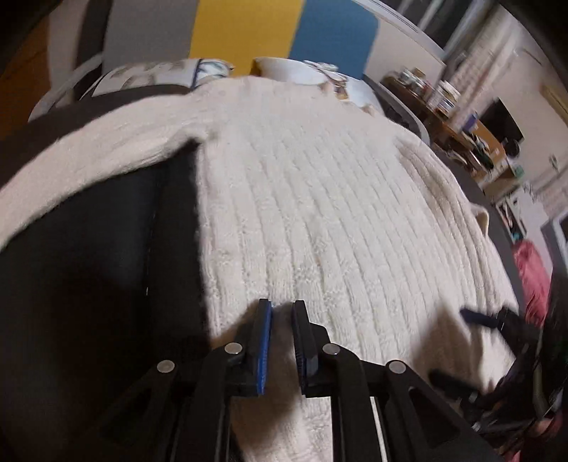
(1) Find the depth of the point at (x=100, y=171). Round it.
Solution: 0.12 m
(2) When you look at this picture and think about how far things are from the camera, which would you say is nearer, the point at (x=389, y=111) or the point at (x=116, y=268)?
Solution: the point at (x=116, y=268)
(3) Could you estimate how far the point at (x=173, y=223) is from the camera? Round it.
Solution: 0.13 m
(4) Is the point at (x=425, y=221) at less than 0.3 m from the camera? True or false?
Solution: true
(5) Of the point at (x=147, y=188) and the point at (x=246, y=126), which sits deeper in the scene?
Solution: the point at (x=246, y=126)
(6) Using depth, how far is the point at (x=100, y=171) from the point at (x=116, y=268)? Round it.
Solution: 0.08 m
